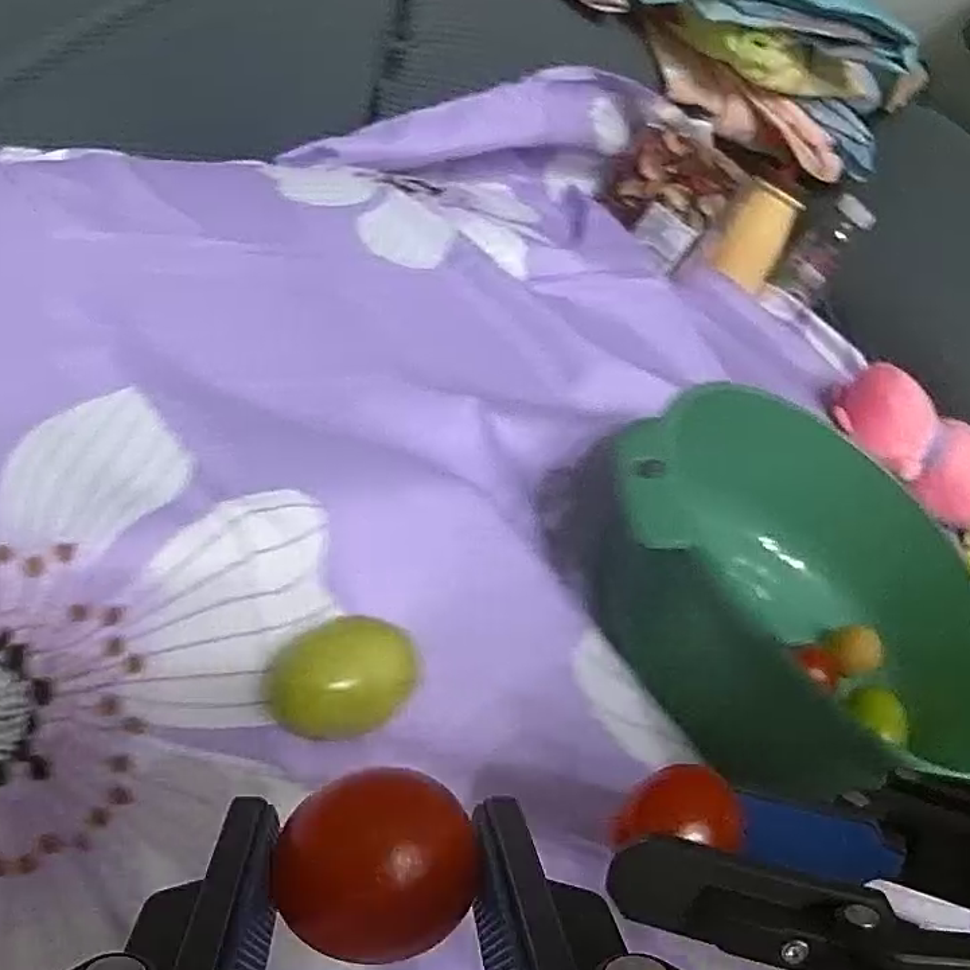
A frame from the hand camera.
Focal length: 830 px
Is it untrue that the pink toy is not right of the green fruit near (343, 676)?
Yes.
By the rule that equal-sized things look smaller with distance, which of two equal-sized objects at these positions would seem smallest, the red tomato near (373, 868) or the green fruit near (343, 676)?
The green fruit.
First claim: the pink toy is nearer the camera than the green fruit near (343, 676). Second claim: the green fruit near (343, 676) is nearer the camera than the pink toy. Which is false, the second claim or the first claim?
The first claim.
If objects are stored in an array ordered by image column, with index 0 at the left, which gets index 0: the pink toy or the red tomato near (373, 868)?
The red tomato.
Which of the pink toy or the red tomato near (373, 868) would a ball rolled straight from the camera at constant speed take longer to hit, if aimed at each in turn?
The pink toy.
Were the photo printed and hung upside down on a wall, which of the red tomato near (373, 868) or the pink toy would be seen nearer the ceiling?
The red tomato.
